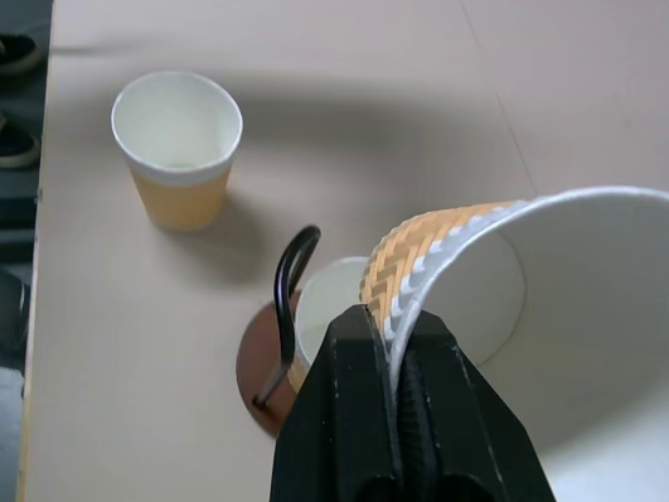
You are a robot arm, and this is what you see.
Where in the image do you see a loose cup, and how far from the camera (in centimetres)?
(179, 141), 34.0cm

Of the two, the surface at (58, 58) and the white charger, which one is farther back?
Not visible

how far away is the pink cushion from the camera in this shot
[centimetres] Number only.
Pink cushion not visible

